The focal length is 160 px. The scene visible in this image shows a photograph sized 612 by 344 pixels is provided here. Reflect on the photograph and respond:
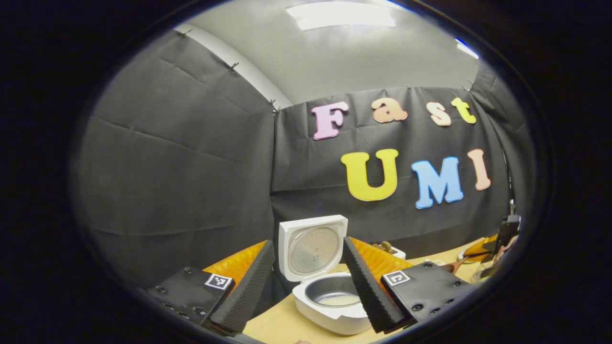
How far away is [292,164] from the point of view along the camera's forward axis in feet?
3.738

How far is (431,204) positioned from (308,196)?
80.7cm

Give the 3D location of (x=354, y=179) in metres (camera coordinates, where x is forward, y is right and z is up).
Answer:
(0.901, 0.293, -0.045)

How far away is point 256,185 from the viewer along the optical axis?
1023 millimetres

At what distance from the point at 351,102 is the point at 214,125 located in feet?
3.324

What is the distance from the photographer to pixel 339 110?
1108 mm

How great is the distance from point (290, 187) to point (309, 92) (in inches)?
102.33

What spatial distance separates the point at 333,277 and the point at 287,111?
149.0 cm

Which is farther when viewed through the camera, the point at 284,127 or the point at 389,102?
the point at 284,127

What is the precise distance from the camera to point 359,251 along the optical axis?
0.372 ft

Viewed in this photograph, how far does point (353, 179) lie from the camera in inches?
35.62

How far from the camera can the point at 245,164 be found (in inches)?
37.05

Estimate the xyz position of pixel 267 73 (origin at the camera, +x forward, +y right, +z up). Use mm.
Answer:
(2193, -705, 2095)

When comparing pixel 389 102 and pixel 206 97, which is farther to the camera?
pixel 389 102

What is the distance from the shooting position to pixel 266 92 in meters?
2.282

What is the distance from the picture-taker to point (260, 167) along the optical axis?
1.103 meters

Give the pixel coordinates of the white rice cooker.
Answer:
(330, 306)
